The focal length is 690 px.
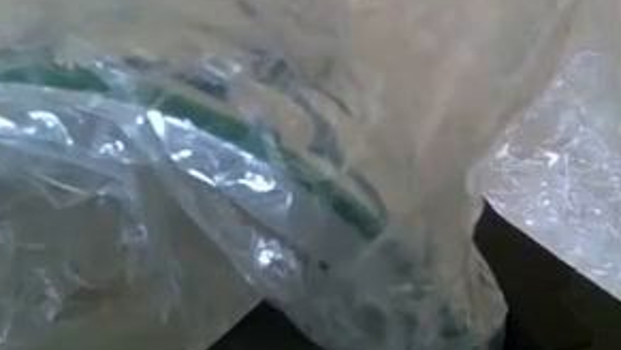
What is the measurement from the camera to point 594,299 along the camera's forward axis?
0.069 m

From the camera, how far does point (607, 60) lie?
20.6cm

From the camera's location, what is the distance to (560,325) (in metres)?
0.064

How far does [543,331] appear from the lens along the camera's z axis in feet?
0.207

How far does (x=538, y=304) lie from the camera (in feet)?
0.223

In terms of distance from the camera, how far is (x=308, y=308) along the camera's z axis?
0.067m
